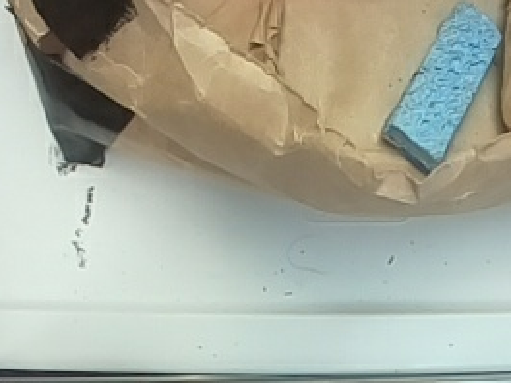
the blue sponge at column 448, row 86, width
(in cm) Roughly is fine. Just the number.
3
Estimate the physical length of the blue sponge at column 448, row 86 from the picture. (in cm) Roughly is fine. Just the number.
7
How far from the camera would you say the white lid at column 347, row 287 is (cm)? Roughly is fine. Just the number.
28
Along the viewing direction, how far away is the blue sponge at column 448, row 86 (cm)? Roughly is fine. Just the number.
26
